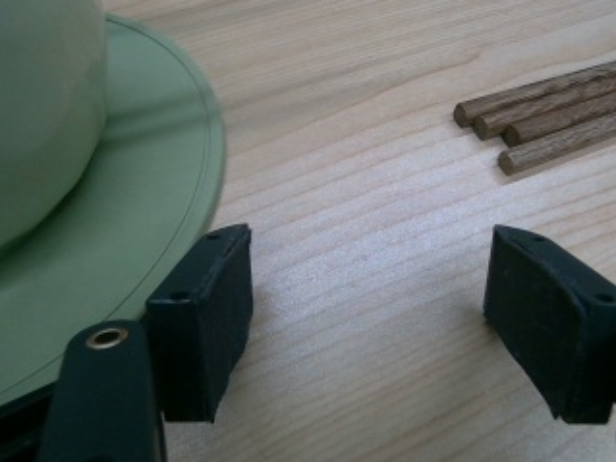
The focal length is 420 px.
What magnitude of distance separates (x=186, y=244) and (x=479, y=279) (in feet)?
0.257

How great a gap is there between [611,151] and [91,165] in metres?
0.163

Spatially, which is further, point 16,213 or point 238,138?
point 238,138

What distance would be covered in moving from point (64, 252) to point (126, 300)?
2.3 centimetres

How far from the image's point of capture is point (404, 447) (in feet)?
0.297

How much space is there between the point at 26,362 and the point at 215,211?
0.057 m

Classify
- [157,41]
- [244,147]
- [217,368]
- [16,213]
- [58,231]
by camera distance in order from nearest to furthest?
[217,368], [16,213], [58,231], [244,147], [157,41]

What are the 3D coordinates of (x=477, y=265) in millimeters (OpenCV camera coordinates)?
(46, 9, 112)

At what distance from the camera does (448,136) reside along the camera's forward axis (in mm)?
136

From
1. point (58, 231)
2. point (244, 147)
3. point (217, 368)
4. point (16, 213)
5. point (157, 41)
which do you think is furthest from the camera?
point (157, 41)

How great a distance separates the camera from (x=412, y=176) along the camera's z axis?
12.8cm

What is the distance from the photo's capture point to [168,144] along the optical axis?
13.0 cm

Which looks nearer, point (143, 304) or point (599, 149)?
point (143, 304)

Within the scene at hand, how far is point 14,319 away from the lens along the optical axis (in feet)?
0.336

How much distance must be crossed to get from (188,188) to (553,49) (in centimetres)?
14.7

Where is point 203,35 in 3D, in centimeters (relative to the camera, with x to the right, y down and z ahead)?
(-4.0, -7.6, 16.5)

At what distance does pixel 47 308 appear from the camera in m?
0.104

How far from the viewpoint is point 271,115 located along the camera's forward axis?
14.2 centimetres

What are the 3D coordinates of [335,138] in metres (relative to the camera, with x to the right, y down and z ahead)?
(0.009, -0.030, 0.137)

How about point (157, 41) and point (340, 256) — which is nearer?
point (340, 256)

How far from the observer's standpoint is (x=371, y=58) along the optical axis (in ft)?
0.514

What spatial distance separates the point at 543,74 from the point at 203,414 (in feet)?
0.524

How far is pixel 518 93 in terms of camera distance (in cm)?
13.6
